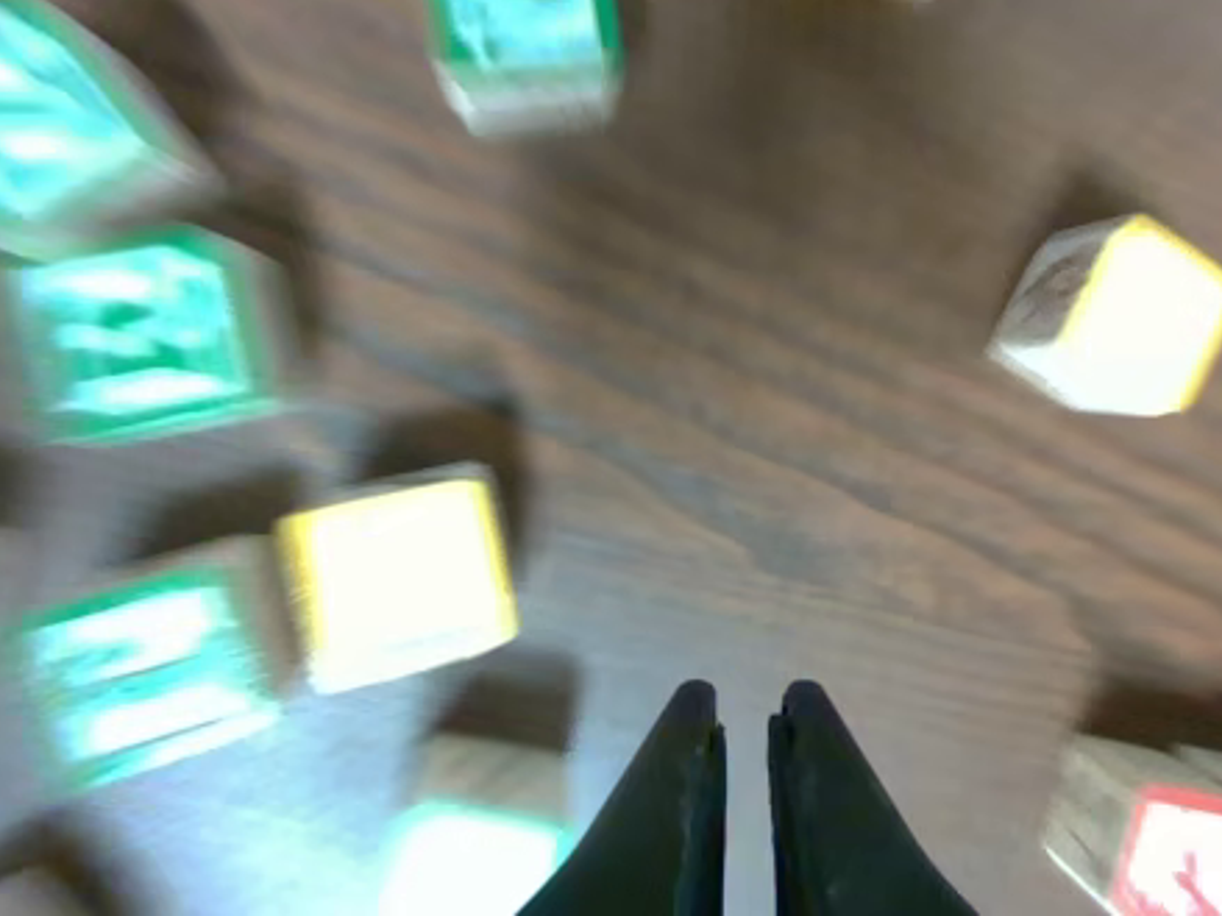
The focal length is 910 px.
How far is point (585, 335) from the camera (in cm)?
18.9
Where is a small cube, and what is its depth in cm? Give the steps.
Position in the image: (391, 552)
Opposite edges: (379, 483), (420, 670)
Span in the image = sqrt((420 - 379)^2 + (670 - 483)^2) = 191 px
True span ≈ 3.3 cm
Distance = focal length * true span / span in the image = 910 * 3.3 / 191 = 15.7 cm
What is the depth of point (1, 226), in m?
0.139
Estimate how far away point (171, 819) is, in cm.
17.6
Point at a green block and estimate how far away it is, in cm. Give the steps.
Position in the image: (143, 318)
Opposite edges: (131, 234), (171, 433)
Span in the image = sqrt((171 - 131)^2 + (433 - 234)^2) = 203 px
True span ≈ 3.2 cm
Distance = focal length * true span / span in the image = 910 * 3.2 / 203 = 14.3 cm
